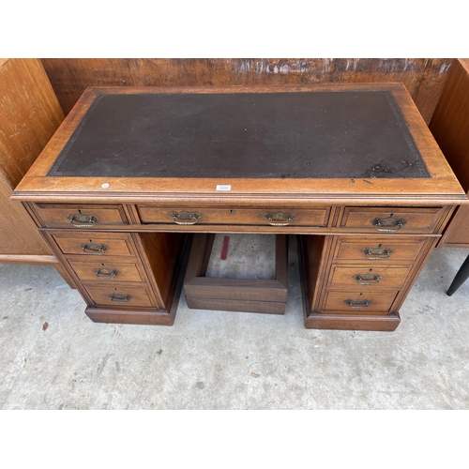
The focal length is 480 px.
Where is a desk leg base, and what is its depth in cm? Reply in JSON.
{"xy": [352, 322], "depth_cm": 171.7}
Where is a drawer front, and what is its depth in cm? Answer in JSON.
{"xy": [234, 217], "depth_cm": 139.3}
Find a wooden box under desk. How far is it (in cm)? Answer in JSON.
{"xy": [234, 287], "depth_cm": 170.5}
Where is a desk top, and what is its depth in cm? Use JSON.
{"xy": [242, 147], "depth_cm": 144.6}
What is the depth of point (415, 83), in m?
1.69
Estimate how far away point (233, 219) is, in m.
1.40
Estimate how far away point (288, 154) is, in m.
1.42
